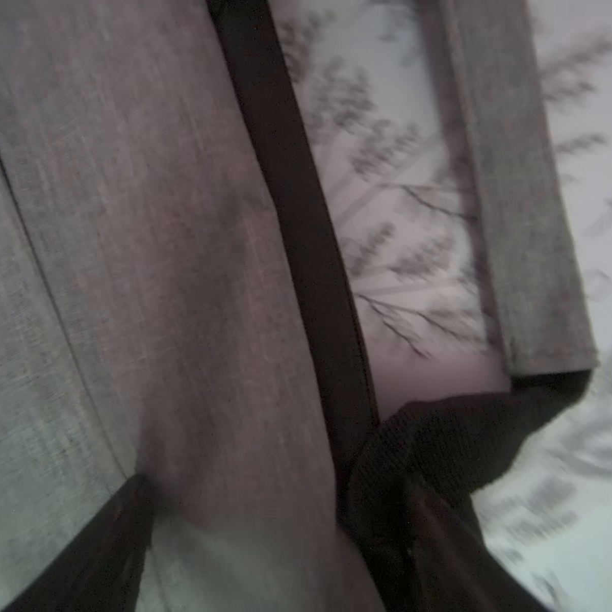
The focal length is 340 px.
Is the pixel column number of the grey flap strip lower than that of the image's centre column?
No
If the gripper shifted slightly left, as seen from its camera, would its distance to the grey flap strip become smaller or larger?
Larger
